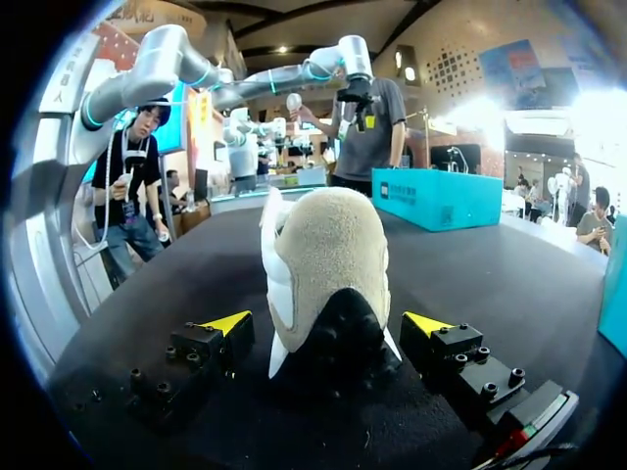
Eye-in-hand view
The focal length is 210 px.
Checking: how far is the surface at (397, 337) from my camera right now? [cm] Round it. Estimated at 16 centimeters.
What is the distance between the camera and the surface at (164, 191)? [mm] Looks like 1120 millimeters.
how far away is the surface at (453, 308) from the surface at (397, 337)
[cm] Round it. Around 8 centimeters, point to point.
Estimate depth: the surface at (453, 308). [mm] The surface at (453, 308) sits about 180 millimeters away.
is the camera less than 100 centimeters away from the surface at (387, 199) yep
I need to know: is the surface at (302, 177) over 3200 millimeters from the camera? nope
